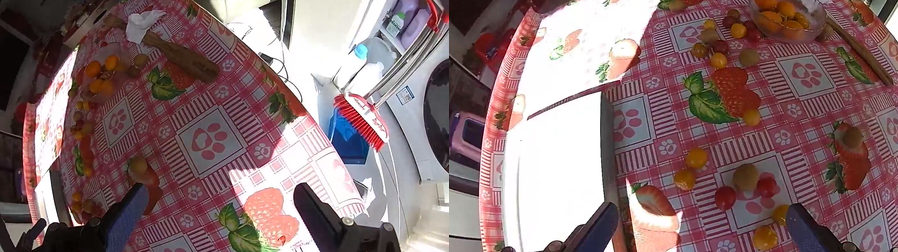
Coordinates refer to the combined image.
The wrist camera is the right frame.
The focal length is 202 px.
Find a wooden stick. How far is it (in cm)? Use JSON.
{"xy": [859, 51], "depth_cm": 23.7}
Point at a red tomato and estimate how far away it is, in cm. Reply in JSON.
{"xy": [725, 198], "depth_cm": 18.1}
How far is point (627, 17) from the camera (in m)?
0.30
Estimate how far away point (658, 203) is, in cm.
20.0
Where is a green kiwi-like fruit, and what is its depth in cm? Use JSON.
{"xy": [746, 176], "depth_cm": 18.1}
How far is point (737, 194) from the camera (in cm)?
19.7
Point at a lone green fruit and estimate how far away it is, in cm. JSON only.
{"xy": [852, 137], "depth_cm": 20.2}
